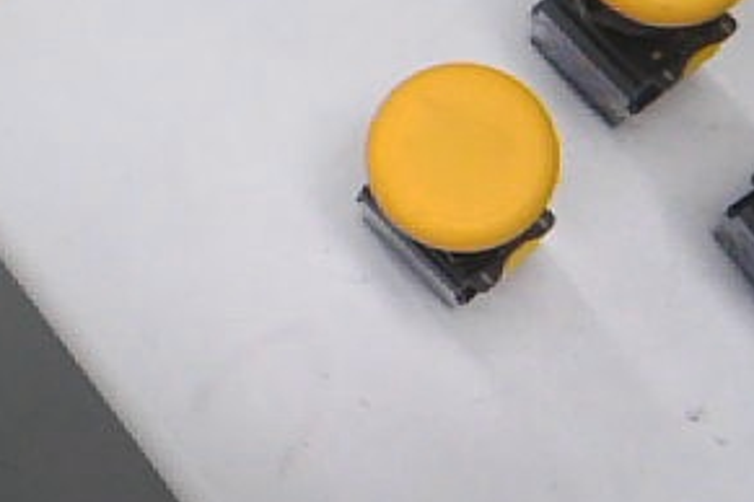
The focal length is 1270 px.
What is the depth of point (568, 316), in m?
0.312
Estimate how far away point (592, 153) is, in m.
0.323
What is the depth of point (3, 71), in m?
0.333
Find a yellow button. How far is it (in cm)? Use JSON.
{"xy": [462, 138], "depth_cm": 24.8}
